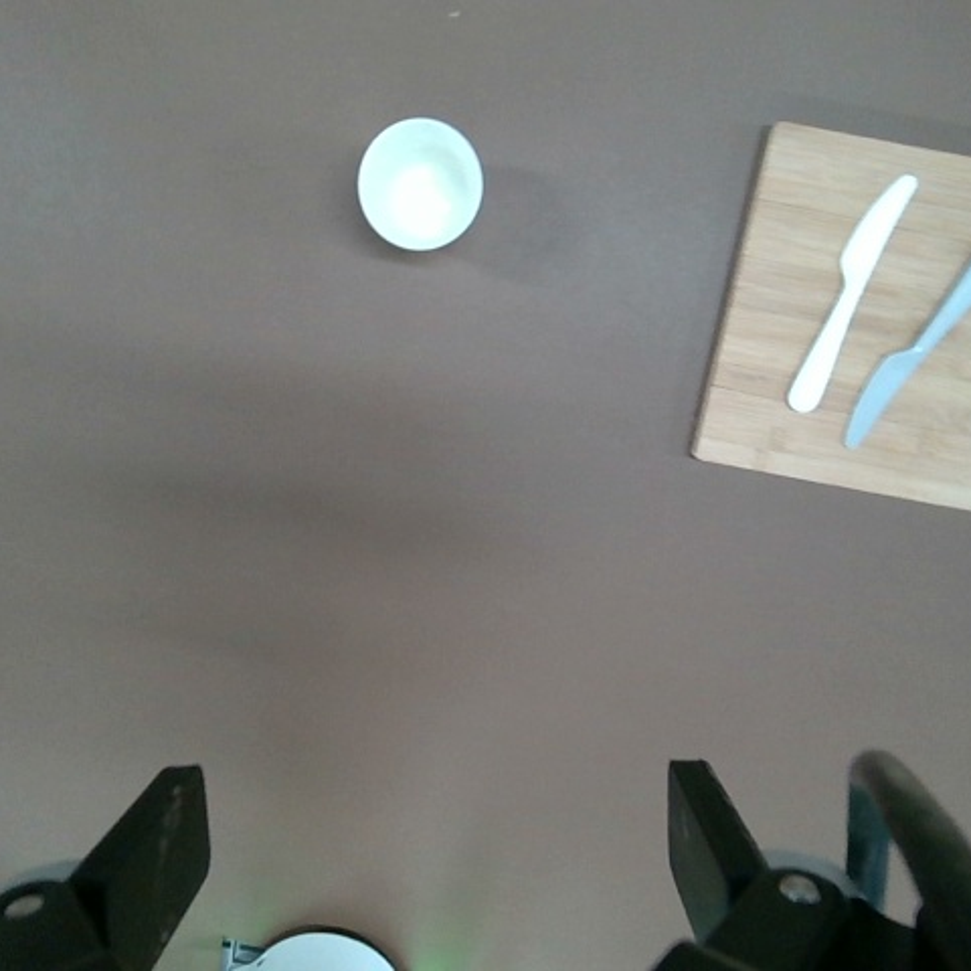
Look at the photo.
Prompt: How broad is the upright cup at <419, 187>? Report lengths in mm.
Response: 78 millimeters wide.

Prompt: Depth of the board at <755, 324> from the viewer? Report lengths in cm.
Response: That's 55.6 centimeters.

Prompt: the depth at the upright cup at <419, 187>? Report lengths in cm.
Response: Depth: 52.5 centimeters.

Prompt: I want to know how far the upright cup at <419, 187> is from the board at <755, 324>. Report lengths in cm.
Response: It comes to 25.4 centimeters.

